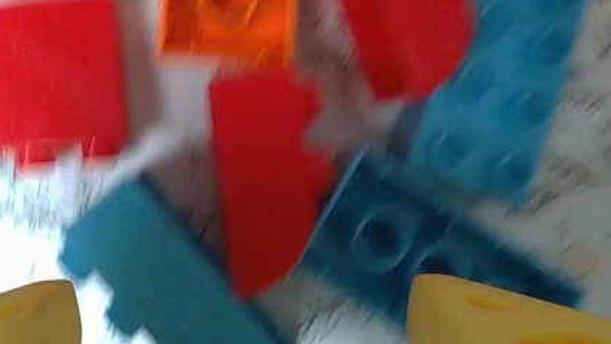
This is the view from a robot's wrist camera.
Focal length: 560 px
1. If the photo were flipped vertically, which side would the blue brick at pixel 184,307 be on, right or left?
left
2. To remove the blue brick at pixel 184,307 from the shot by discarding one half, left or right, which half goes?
left
